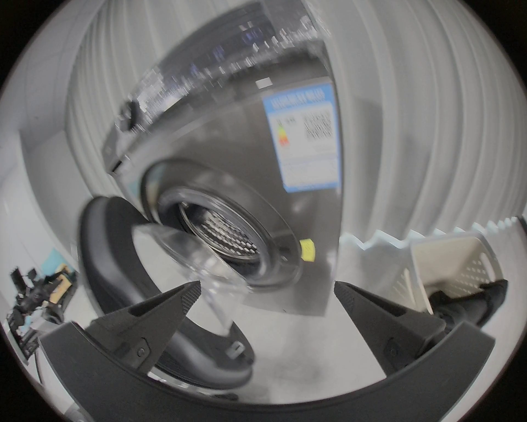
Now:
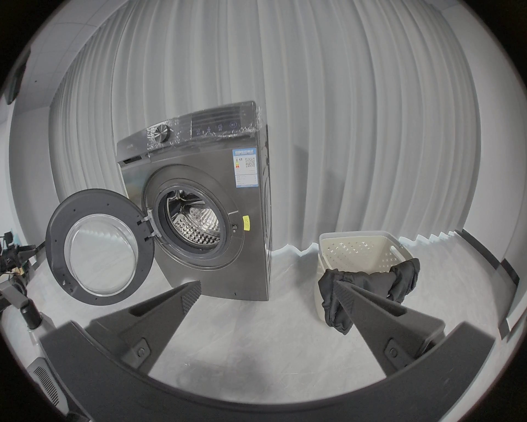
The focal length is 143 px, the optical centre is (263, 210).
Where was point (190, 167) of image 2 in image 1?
[184, 161]
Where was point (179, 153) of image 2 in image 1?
[161, 140]
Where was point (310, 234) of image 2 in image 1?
[378, 221]
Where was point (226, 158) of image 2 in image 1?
[253, 124]
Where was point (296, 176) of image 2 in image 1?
[362, 143]
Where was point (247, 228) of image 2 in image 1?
[309, 258]
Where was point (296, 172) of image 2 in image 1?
[362, 137]
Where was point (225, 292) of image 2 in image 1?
[273, 307]
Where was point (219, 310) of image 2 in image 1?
[267, 323]
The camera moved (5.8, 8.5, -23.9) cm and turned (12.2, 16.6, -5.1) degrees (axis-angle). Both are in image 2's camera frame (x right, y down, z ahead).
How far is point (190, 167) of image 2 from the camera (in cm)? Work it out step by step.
Match in image 1: (184, 161)
Lens distortion: too large to triangulate
Depth by eye ≈ 41.1 cm
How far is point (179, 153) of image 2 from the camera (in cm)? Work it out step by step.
Match in image 1: (161, 140)
Lens distortion: too large to triangulate
Depth by eye ≈ 39.0 cm
